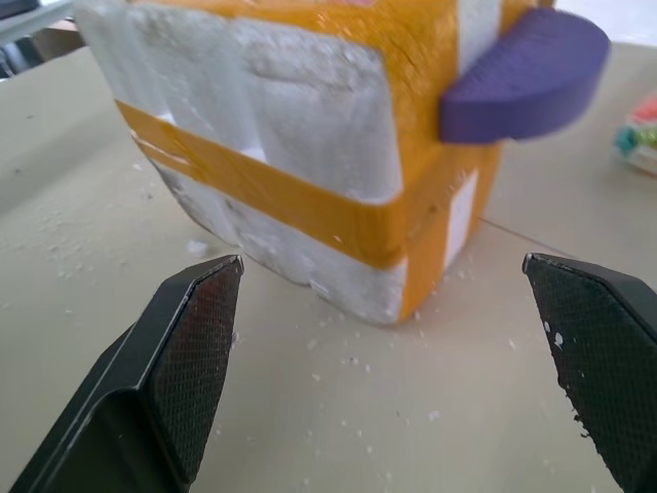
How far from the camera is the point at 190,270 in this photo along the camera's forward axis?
0.087 metres

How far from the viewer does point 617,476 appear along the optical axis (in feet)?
0.222

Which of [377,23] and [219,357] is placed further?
[377,23]

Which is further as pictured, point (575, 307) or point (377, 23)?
point (377, 23)

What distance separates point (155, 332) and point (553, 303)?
82 mm

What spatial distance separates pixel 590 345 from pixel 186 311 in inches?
2.95

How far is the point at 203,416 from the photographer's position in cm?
7.4

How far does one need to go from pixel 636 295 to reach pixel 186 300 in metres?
0.080

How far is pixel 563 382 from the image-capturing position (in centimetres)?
8.5

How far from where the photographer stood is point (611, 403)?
70 millimetres

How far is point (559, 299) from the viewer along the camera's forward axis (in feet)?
0.287

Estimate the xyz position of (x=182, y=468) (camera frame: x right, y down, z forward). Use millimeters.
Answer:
(-23, 36, 65)

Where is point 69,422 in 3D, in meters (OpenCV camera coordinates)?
(-0.034, 0.024, 0.053)

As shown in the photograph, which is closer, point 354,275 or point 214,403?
point 214,403

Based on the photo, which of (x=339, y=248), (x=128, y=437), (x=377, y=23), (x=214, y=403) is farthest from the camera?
(x=339, y=248)

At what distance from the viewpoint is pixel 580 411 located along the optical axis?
7.9cm

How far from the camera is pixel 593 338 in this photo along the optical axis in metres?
0.075

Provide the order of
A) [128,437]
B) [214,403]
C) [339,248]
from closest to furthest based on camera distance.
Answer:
[128,437] → [214,403] → [339,248]

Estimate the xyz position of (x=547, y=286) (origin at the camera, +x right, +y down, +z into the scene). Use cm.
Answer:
(5.2, 0.9, 9.2)

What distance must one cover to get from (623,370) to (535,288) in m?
0.033

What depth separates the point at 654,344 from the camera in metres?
0.062

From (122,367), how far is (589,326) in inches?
3.25
